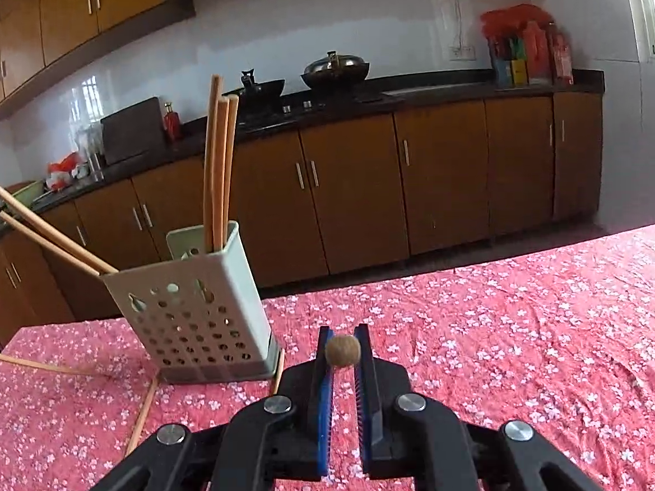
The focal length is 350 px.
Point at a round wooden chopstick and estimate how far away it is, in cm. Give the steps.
Pixel: (343, 351)
Endpoints: (325, 351), (359, 351)
Apparent size = 359 - 325 = 34 px
True size ~ 1.0 cm
Depth = focal length * true size / apparent size = 350 * 1.0 / 34 = 10.3 cm
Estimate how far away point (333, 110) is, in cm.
131.2
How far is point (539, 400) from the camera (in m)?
0.234
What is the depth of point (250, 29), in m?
1.557
